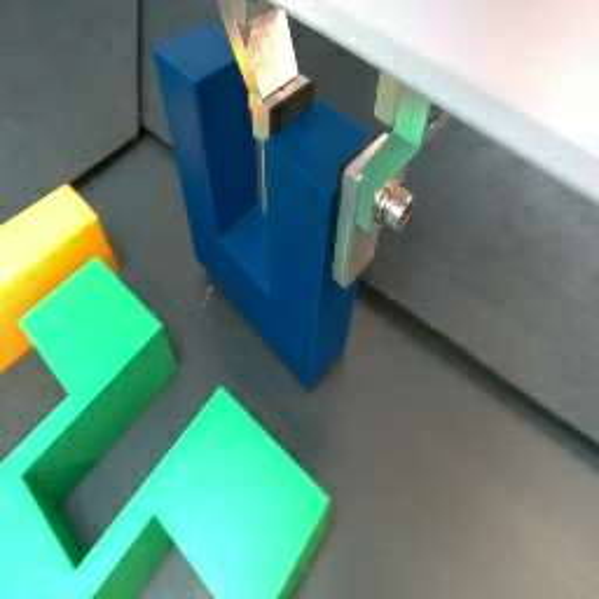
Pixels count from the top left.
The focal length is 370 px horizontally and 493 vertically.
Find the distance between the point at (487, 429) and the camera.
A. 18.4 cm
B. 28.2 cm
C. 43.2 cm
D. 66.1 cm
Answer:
A
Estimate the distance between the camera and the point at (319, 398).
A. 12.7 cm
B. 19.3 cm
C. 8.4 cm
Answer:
B
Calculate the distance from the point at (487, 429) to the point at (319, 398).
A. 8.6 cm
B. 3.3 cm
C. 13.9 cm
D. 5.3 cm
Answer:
A
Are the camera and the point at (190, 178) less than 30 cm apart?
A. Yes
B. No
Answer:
A
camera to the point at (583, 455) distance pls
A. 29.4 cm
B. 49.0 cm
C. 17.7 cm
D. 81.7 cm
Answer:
C
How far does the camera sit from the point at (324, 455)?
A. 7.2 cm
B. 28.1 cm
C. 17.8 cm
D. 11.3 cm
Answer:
C
